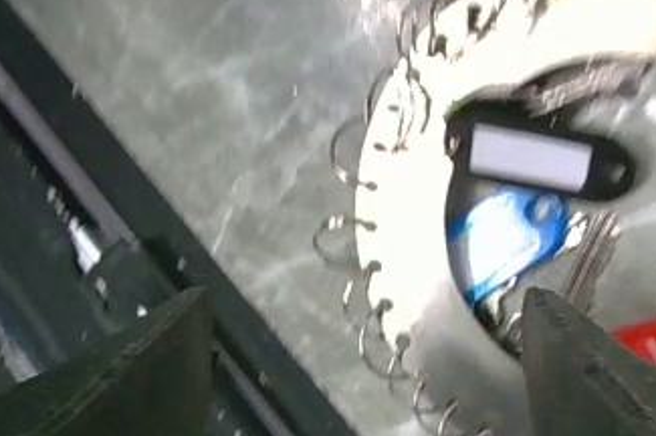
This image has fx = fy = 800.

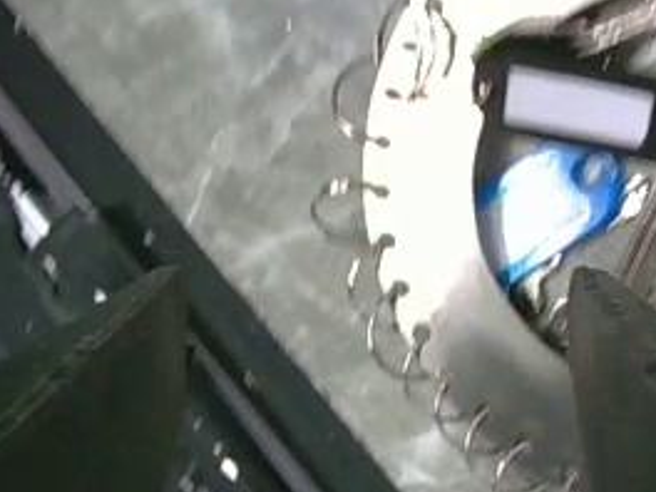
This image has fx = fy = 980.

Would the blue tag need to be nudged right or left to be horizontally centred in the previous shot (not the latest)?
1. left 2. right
1

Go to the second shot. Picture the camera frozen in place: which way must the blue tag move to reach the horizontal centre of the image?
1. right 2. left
2

